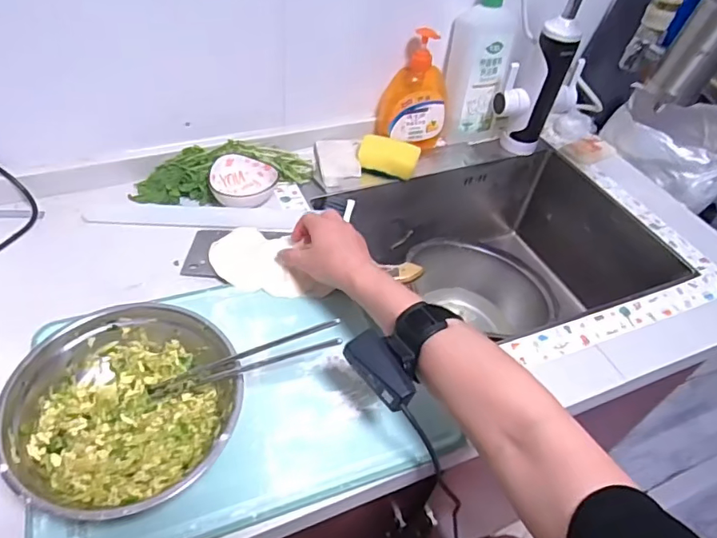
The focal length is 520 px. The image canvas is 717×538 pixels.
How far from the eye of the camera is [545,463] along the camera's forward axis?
0.352 meters

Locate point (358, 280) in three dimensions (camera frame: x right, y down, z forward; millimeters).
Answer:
(-2, 10, 504)

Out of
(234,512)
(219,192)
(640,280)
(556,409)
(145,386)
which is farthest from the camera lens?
(640,280)

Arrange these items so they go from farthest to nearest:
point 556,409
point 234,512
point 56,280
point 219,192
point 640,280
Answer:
point 640,280 > point 219,192 > point 56,280 > point 234,512 > point 556,409

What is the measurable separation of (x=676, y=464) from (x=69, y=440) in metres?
1.470

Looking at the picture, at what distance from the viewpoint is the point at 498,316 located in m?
0.847

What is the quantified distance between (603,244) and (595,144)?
0.180 meters

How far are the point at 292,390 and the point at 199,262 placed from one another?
21.5cm

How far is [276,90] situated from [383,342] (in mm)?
454

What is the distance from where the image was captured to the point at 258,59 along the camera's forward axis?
729mm

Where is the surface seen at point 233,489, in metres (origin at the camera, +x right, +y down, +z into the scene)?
(-0.111, 0.194, 0.458)

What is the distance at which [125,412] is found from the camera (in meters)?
0.468

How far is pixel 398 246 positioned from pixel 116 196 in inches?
17.74

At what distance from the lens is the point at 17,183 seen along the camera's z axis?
653mm

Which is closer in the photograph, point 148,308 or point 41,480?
point 41,480

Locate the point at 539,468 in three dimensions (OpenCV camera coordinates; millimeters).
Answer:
(118, 131, 353)

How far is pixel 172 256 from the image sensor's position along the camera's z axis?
0.645 meters

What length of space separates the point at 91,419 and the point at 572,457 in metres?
0.392

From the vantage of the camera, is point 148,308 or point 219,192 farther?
point 219,192

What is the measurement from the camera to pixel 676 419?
145.7 centimetres

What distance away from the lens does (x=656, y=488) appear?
135.9 centimetres

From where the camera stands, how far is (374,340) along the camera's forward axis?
0.464 metres

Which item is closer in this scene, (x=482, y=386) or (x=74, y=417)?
(x=482, y=386)
